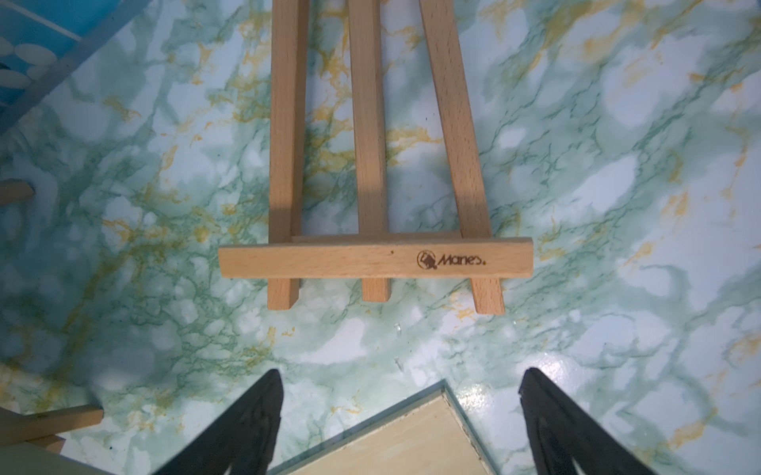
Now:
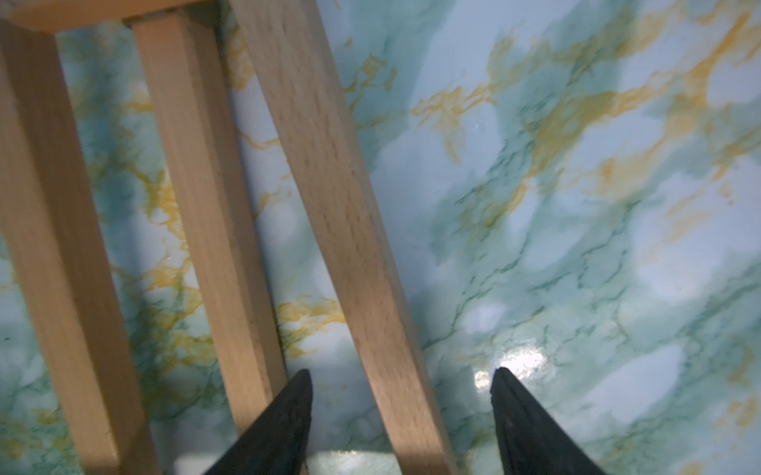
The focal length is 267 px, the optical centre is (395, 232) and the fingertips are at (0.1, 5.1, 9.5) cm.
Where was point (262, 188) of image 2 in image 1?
[389, 58]
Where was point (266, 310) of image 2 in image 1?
[382, 131]
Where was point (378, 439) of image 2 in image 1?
[438, 225]
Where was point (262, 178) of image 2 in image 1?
[390, 53]
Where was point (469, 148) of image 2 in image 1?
[509, 33]
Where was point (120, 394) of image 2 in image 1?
[298, 167]
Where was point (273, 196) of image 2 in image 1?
[394, 62]
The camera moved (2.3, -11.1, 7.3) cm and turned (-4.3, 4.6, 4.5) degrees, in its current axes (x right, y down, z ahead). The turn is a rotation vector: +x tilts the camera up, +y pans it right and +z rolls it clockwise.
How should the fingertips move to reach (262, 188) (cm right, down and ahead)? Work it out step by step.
Same point in image 1: (389, 58)
Lens distortion: small, but non-square pixels can throw off triangulation
Estimated depth ≈ 10.5 cm
Right of the camera = (x - centre x) × depth / focal length = (262 - 395) × 10.5 / 267 = -5.2 cm
Down from the camera = (y - centre y) × depth / focal length = (188 - 232) × 10.5 / 267 = -1.7 cm
From the fingertips = (right, down, depth) - fingertips = (-5.2, -1.7, 10.5) - (0.1, 5.1, 9.5) = (-5.3, -6.8, 1.0) cm
Between the fingers? no
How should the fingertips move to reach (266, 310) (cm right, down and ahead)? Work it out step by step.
Same point in image 1: (382, 131)
Lens distortion: small, but non-square pixels can throw off triangulation
Estimated depth ≈ 10.6 cm
Right of the camera ≈ -5.2 cm
Down from the camera ≈ 2.9 cm
From the fingertips = (right, down, depth) - fingertips = (-5.2, 2.9, 10.6) - (0.1, 5.1, 9.5) = (-5.3, -2.2, 1.1) cm
Between the fingers? no
